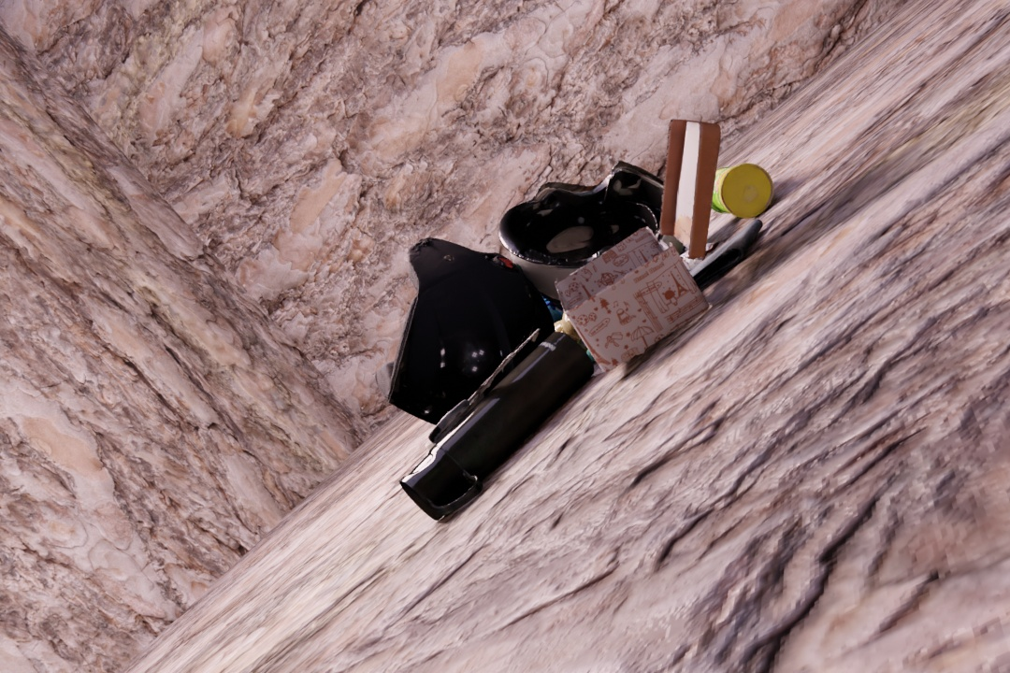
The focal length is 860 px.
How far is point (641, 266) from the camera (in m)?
0.839
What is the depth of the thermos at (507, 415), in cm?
93.8
